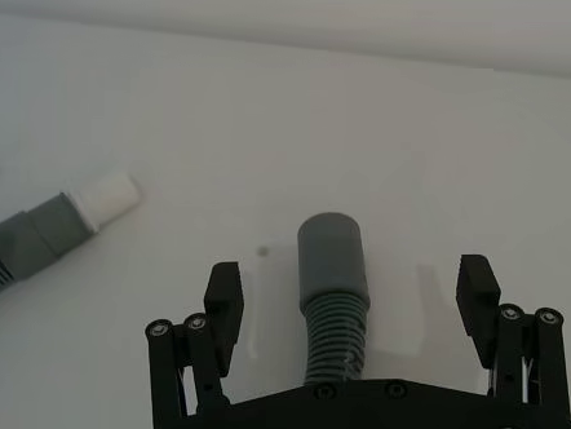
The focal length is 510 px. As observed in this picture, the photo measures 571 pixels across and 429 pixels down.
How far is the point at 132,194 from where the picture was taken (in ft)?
1.067

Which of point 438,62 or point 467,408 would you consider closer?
point 467,408

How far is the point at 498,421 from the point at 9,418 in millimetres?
224

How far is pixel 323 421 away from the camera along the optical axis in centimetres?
10.9

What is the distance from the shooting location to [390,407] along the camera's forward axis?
0.363 feet

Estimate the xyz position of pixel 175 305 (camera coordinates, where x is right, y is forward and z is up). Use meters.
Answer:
(-0.058, 0.274, -0.048)

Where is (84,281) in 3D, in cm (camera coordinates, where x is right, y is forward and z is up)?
(-11.2, 29.3, -3.7)

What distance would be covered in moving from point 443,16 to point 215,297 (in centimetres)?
33.6

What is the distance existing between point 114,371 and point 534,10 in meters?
0.379

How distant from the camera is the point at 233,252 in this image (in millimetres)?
297

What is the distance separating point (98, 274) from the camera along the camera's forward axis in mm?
296

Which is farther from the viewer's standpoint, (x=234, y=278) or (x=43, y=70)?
(x=43, y=70)

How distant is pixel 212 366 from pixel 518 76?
0.364 metres

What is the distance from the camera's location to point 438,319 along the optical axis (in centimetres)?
26.2

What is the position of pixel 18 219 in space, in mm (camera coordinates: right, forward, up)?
(-145, 289, -3)

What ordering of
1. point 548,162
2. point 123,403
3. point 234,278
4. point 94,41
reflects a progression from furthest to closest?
point 94,41 → point 548,162 → point 123,403 → point 234,278

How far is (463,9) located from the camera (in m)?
0.392

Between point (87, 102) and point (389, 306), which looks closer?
point (389, 306)

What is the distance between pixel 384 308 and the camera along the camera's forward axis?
26.6 centimetres

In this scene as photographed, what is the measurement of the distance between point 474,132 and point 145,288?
0.813 feet

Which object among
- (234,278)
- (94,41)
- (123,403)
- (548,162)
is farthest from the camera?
(94,41)

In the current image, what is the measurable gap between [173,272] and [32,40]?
1.041 ft

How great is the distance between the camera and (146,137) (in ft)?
1.218
